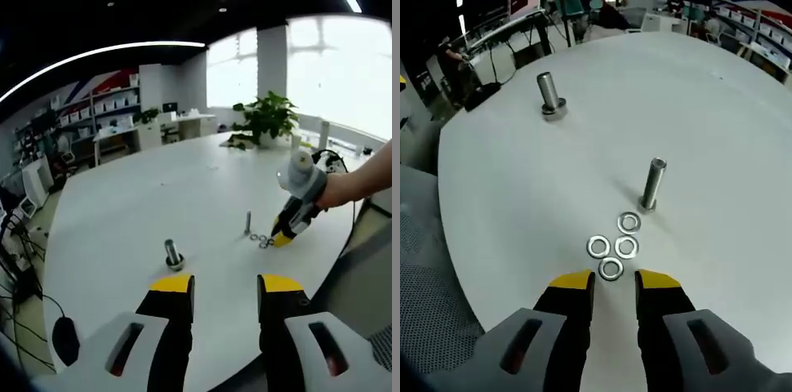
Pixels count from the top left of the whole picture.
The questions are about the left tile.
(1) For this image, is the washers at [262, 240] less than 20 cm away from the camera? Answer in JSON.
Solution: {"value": false}
